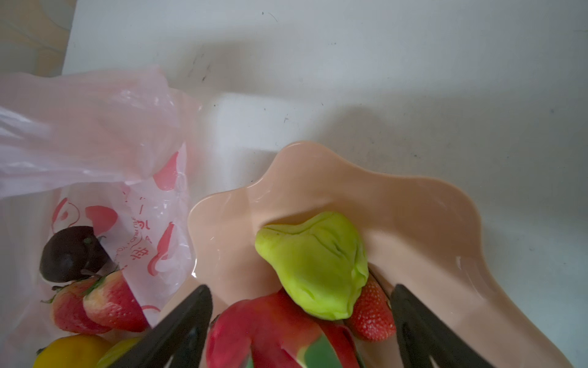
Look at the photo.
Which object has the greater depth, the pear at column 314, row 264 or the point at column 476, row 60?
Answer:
the point at column 476, row 60
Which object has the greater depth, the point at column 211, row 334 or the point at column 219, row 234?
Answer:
the point at column 219, row 234
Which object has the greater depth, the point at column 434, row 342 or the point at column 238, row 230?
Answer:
the point at column 238, row 230
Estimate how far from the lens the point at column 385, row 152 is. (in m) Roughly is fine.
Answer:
0.19 m
